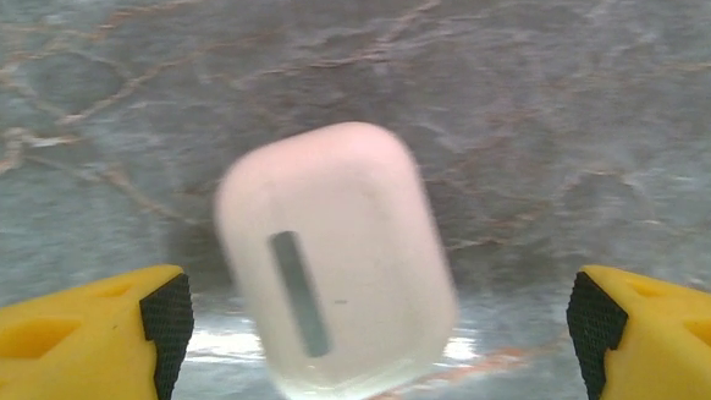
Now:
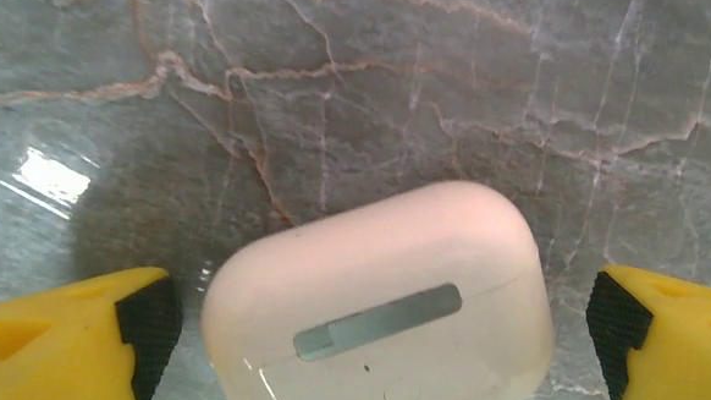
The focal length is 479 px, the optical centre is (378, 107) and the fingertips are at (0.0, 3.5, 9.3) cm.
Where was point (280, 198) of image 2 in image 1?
[145, 196]
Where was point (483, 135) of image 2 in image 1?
[270, 78]
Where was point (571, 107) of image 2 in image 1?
[326, 24]
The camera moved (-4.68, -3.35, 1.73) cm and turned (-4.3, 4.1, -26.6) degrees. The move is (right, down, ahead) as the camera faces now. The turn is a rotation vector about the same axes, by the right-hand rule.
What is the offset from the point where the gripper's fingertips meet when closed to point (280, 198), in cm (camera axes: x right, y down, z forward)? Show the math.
In image 1: (145, 196)
Lens distortion: small
Corrected for the turn = (145, 196) rotated by (4.3, -4.1, 26.6) degrees = (95, 38)
Parallax in x = 95 - 280 = -185 px
Pixels from centre = 95 - 378 = -283 px
Depth = (focal length · move right - pixels from centre · move ahead) / parallax = (479 · (-4.68) - (-283) · 1.73) / (-185) = (-2241.72 - (-489.59)) / (-185) = -1752.13 / (-185) = 9.5 cm
Right of the camera = (x - centre x) · depth / focal length = (280 - 378) · 9.5 / 479 = -1.9 cm
Down from the camera = (y - centre y) · depth / focal length = (198 - 107) · 9.5 / 479 = 1.8 cm
Offset = (right, down, depth) - fingertips = (-1.9, 1.8, 9.5) - (0.0, 3.5, 9.3) = (-1.9, -1.7, 0.2) cm
If I closed now, would that point be between the fingertips? maybe
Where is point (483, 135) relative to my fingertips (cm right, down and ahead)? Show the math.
In image 1: (270, 78)
Lens distortion: small
Corrected for the turn = (270, 78) rotated by (4.3, -4.1, 26.6) degrees = (267, -13)
Parallax in x = 267 - 483 = -216 px
Pixels from centre = 267 - 378 = -111 px
Depth = (focal length · move right - pixels from centre · move ahead) / parallax = (479 · (-4.68) - (-111) · 1.73) / (-216) = (-2241.72 - (-192.03)) / (-216) = -2049.69 / (-216) = 9.5 cm
Right of the camera = (x - centre x) · depth / focal length = (483 - 378) · 9.5 / 479 = 2.1 cm
Down from the camera = (y - centre y) · depth / focal length = (135 - 107) · 9.5 / 479 = 0.6 cm
Offset = (right, down, depth) - fingertips = (2.1, 0.6, 9.5) - (0.0, 3.5, 9.3) = (2.1, -2.9, 0.2) cm
If I closed now, would that point be between the fingertips? no
